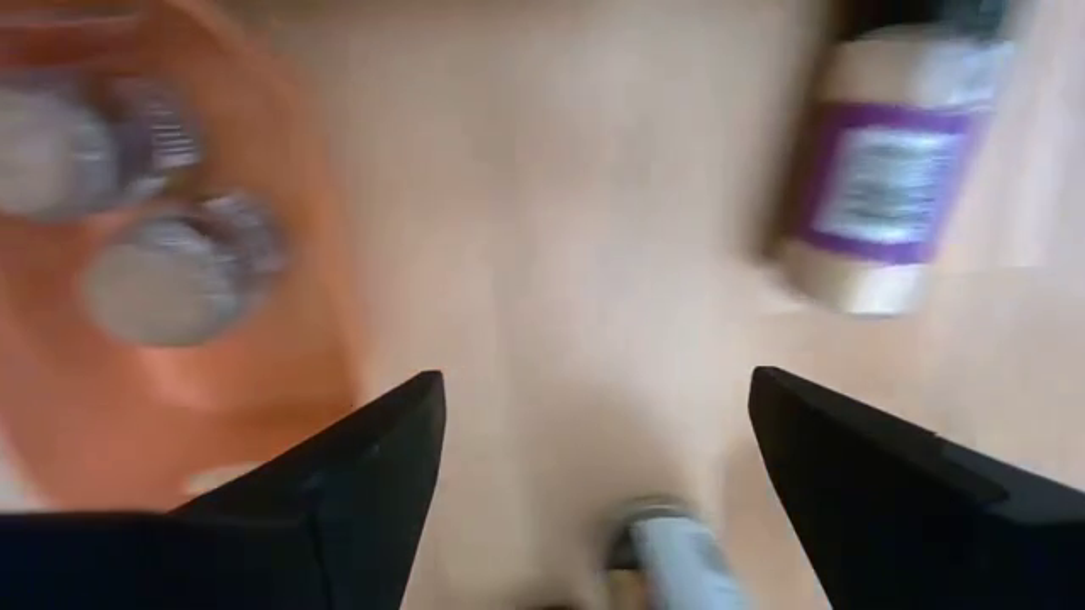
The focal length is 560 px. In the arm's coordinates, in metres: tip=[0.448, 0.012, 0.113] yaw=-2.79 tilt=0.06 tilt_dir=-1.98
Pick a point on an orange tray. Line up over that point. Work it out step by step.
Orange tray: at (126, 417)
Spot straight below the gripper: (555, 259)
Error right in the image ≈ -0.159 m
Error up in the image ≈ -0.051 m
Image right, in the arm's axes = (cos(yaw), sin(yaw)) = (cos(-2.79), sin(-2.79)) = (-0.939, -0.344)
Image up, in the arm's axes = (-sin(yaw), cos(yaw)) = (0.344, -0.939)
Move = error right · image right + error up · image up = -0.159 · (-0.939, -0.344) + (-0.051) · (0.344, -0.939) = (0.132, 0.103) m
Goal = tip + move = (0.448, 0.012) + (0.132, 0.103) = (0.580, 0.115) m
Length of the move = √(0.132² + 0.103²) = 0.167 m
Lined up before moving (within 0.02 m)? 0.167 ≥ 0.02, so no
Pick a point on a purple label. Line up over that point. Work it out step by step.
Purple label: at (894, 149)
Spot straight below the gripper: (555, 259)
Error right in the image ≈ 0.105 m
Error up in the image ≈ 0.045 m
Image right, in the arm's axes = (cos(yaw), sin(yaw)) = (cos(-2.79), sin(-2.79)) = (-0.939, -0.344)
Image up, in the arm's axes = (-sin(yaw), cos(yaw)) = (0.344, -0.939)
Move = error right · image right + error up · image up = 0.105 · (-0.939, -0.344) + 0.045 · (0.344, -0.939) = (-0.083, -0.078) m
Goal = tip + move = (0.448, 0.012) + (-0.083, -0.078) = (0.365, -0.066) m
Length of the move = √((-0.083)² + (-0.078)²) = 0.114 m
Lined up before moving (within 0.02 m)? 0.114 ≥ 0.02, so no
